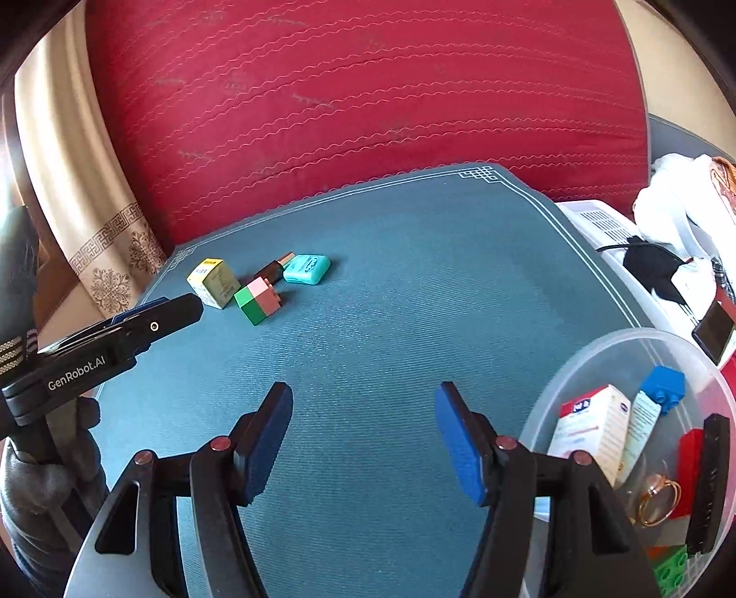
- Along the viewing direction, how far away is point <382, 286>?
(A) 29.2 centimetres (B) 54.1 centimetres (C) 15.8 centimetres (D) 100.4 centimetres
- A
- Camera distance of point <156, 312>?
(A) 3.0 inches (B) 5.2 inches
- B
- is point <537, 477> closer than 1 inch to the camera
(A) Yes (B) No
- B
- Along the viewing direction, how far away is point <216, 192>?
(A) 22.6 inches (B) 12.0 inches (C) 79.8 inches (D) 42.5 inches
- A
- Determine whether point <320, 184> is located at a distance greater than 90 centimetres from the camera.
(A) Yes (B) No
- B
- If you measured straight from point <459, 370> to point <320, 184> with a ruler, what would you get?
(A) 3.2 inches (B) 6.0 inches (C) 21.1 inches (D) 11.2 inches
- C
